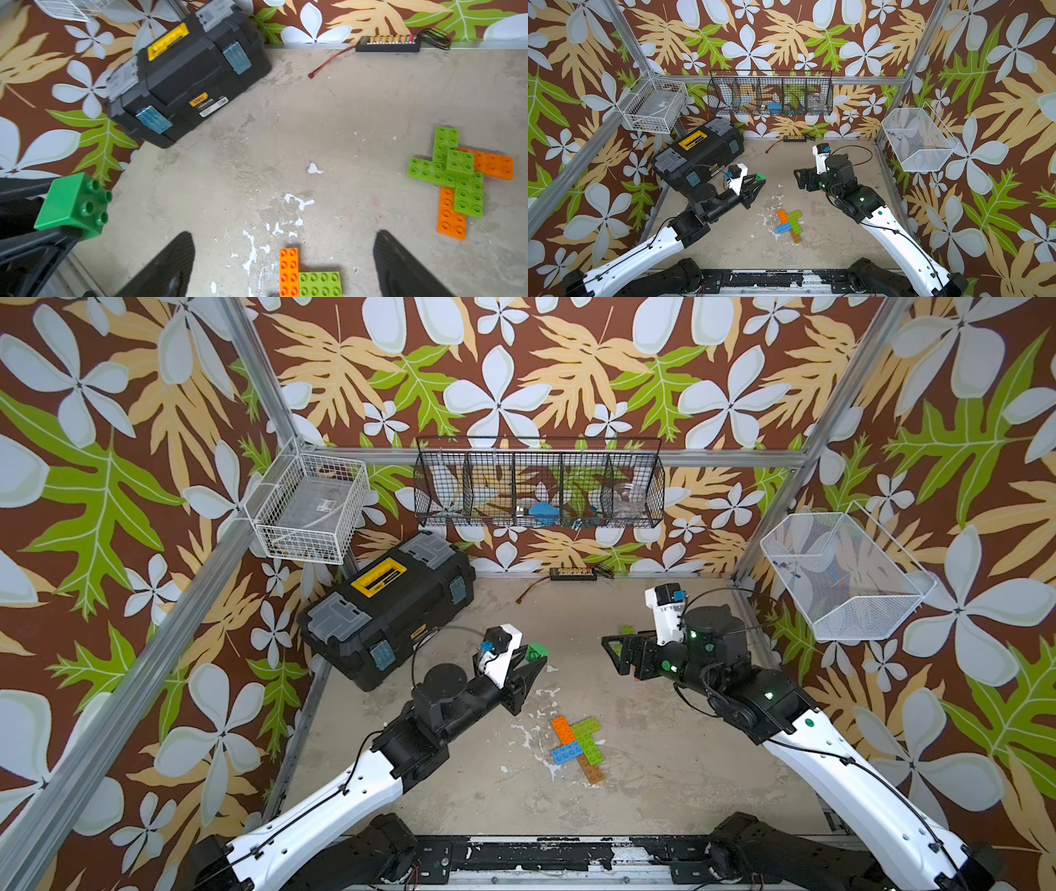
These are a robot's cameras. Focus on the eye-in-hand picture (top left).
the dark green brick near [74, 205] depth along approach from the fingertips = 3.5 cm
the dark green brick near [74, 205] sideways correction = 13.3 cm left
the lime-and-orange cross near [459, 163] horizontal offset from tool tip = 26.4 cm right
end effector to the lime-and-orange cross near [459, 163] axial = 19.8 cm
